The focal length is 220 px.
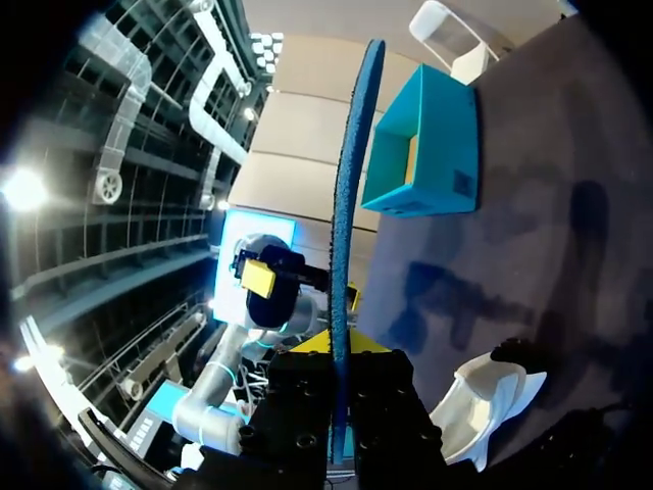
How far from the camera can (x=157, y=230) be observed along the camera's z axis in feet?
11.766

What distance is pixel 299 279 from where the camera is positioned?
269mm

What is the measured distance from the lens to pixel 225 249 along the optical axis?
1.702 meters

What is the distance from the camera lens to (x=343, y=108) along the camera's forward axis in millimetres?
2020

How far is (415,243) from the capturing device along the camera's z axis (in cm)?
55.5

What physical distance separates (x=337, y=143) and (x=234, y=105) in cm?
470.6

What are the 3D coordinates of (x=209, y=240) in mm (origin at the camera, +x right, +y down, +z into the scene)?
(-3774, -310, 5345)

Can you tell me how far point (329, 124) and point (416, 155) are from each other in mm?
2125

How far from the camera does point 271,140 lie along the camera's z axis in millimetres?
1974

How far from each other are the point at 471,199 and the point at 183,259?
585.0 centimetres

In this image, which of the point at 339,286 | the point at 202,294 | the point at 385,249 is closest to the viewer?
the point at 339,286

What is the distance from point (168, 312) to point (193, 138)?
14.300 ft

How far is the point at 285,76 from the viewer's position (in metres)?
1.752

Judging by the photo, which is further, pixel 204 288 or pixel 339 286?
pixel 204 288

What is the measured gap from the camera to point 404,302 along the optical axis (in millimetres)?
558

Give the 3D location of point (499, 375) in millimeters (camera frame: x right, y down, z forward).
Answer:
(155, 121, 141)

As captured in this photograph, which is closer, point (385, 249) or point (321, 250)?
point (385, 249)

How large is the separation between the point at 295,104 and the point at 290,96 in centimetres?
14.2

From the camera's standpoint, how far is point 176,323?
419.8cm

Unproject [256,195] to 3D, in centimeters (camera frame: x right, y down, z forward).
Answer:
(-78.7, -51.8, 184.6)

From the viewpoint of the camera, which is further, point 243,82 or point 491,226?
point 243,82

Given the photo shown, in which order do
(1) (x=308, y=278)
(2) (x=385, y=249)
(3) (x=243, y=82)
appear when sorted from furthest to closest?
(3) (x=243, y=82) → (2) (x=385, y=249) → (1) (x=308, y=278)

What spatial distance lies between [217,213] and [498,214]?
635.9 centimetres
